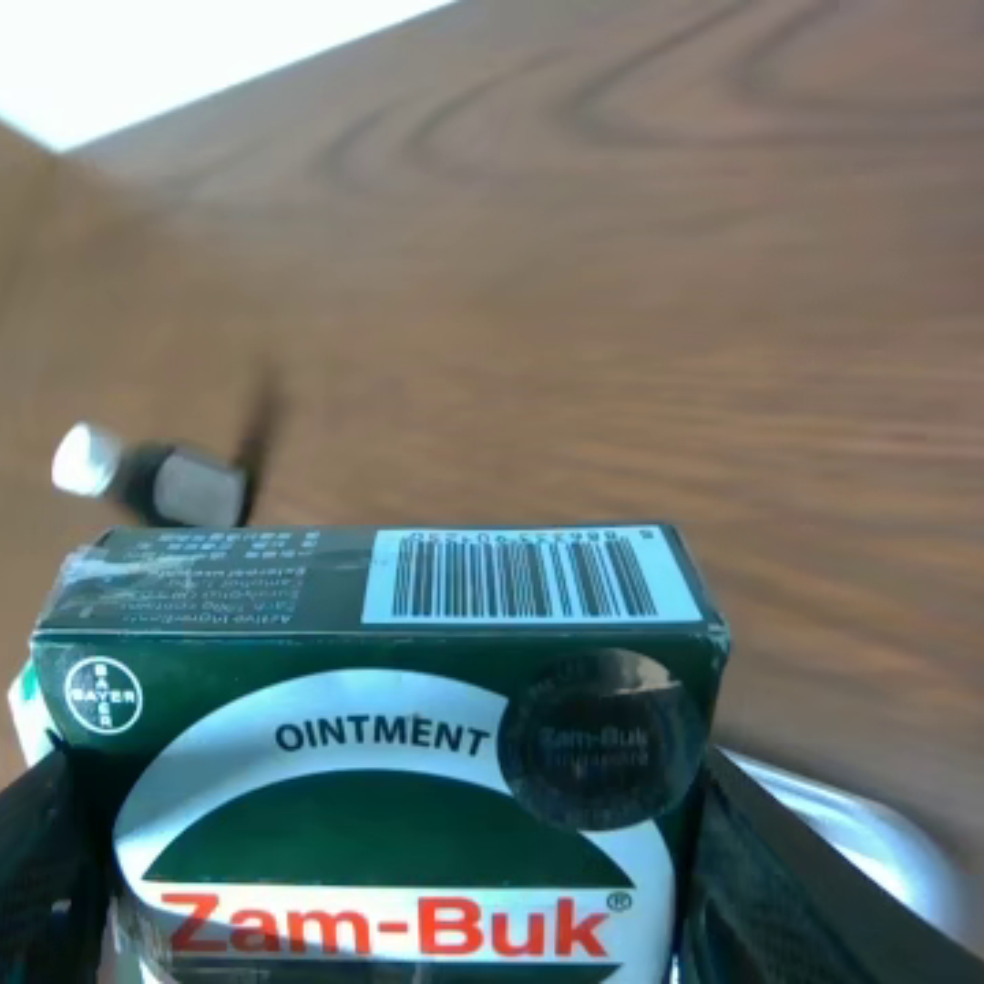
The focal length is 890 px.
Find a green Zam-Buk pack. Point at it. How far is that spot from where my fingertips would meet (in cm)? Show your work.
Where the fingertips would meet: pixel (391, 813), depth ≈ 9.5 cm
Green Zam-Buk pack: pixel (381, 714), depth ≈ 7.7 cm
Forward = object depth − fingertip depth = 7.7 − 9.5 = -1.8 cm
Right of the fingertips ≈ -0.1 cm
Down from the fingertips ≈ -1.5 cm
Total distance = √(forward² + right² + down²) = √((-1.8)² + (-0.1)² + (-1.5)²) = 2.3 cm
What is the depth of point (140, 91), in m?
0.786
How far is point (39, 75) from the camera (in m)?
0.810
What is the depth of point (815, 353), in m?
0.325
